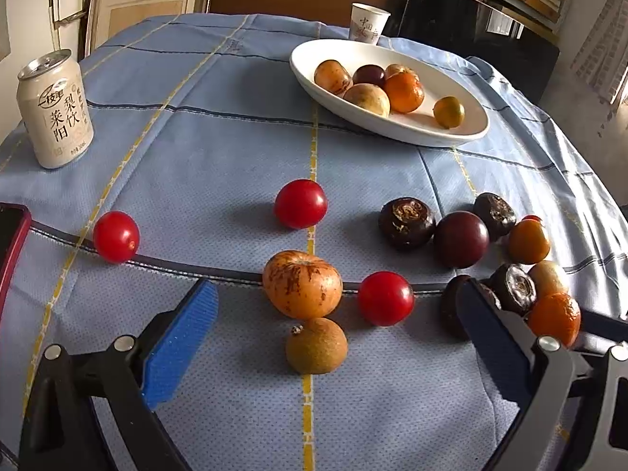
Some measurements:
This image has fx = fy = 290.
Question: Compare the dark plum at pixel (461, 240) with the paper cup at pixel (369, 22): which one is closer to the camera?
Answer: The dark plum.

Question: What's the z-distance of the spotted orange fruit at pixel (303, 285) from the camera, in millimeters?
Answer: 128 mm.

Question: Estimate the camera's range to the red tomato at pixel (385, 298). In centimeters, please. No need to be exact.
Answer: 14 cm.

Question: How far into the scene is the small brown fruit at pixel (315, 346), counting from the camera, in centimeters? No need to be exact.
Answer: 12 cm.

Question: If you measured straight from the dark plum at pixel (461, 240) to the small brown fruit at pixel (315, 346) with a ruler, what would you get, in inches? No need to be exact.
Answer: 5 in.

